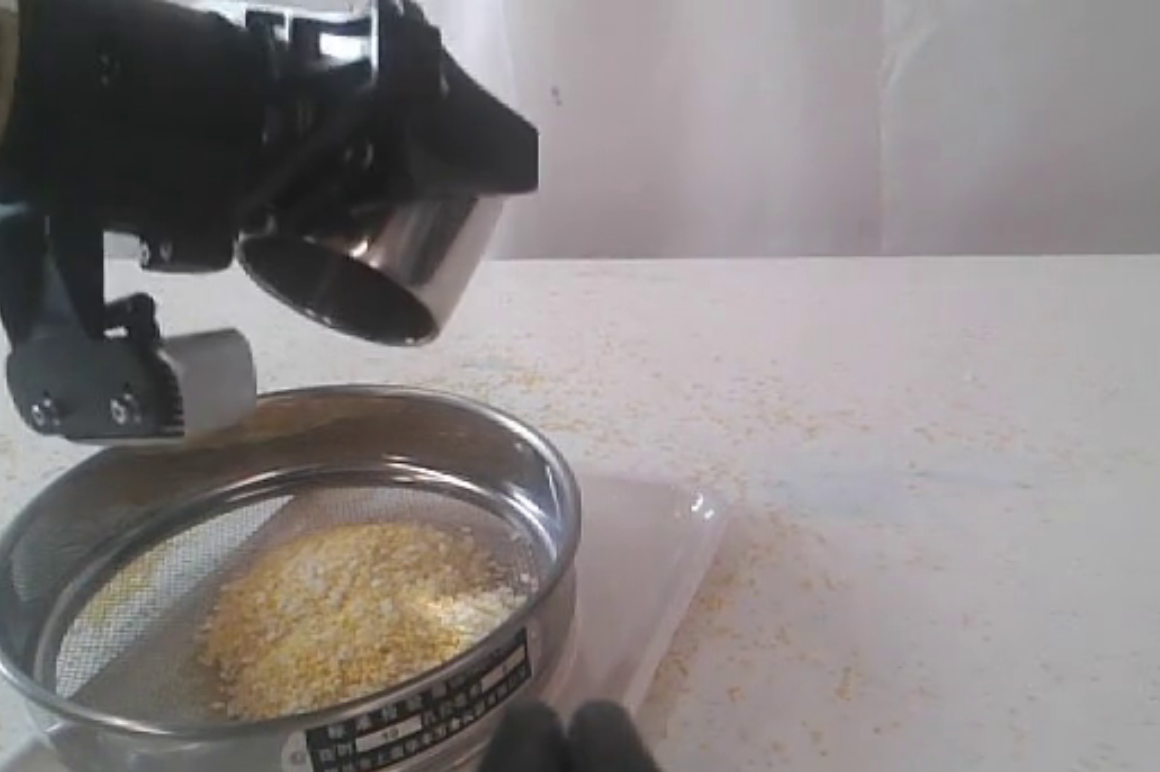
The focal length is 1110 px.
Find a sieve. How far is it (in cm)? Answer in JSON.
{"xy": [106, 575], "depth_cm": 43.6}
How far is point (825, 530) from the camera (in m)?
0.450
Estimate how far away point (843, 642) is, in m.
0.392
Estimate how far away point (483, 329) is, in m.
0.665
